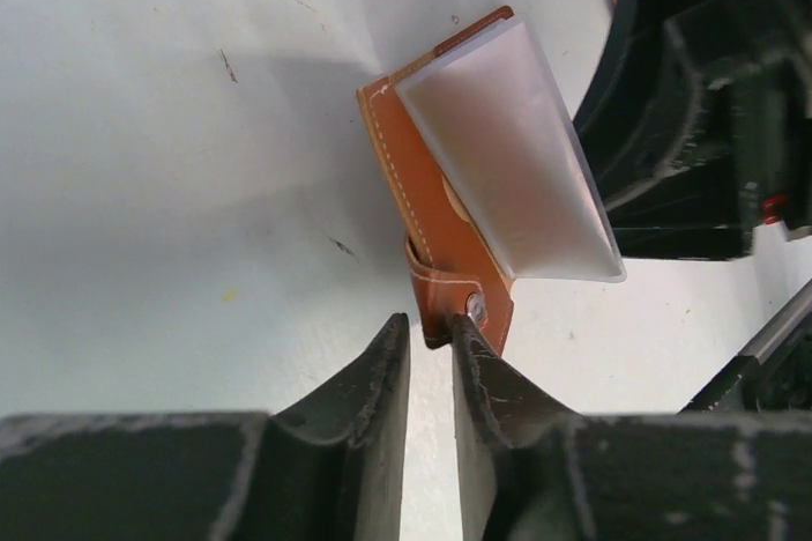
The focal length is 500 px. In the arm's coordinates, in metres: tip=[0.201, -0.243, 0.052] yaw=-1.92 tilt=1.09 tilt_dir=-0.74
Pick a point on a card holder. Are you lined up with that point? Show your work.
Card holder: at (462, 286)
Going straight down, the gripper lands at: (430, 324)
Offset right in the image ≈ 0.012 m
Offset up in the image ≈ 0.012 m
Image right, in the arm's axes = (cos(yaw), sin(yaw)) = (cos(-1.92), sin(-1.92)) = (-0.342, -0.940)
Image up, in the arm's axes = (-sin(yaw), cos(yaw)) = (0.940, -0.342)
Move = offset right × image right + offset up × image up = 0.012 × (-0.342, -0.940) + 0.012 × (0.940, -0.342) = (0.007, -0.015) m
Goal = tip + move = (0.201, -0.243) + (0.007, -0.015) = (0.208, -0.258) m
Length of the move = √(0.007² + (-0.015)²) = 0.017 m
Lined up (within 0.02 m)? 0.017 < 0.02, so yes
